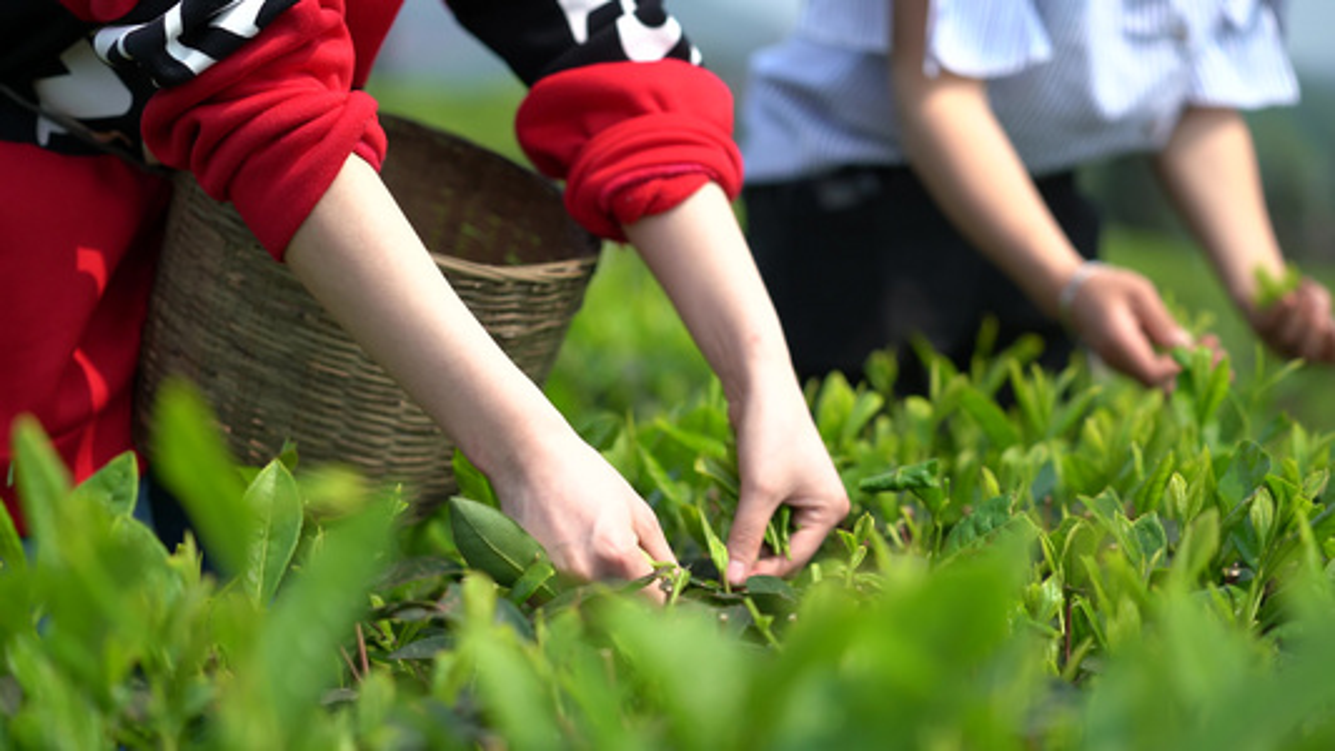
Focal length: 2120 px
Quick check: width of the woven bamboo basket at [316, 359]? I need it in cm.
35.6 centimeters

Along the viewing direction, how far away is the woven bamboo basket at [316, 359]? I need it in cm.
155.8 centimeters

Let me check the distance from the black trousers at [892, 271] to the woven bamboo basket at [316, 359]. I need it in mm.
973 millimeters

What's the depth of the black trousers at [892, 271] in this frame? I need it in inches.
93.7 inches

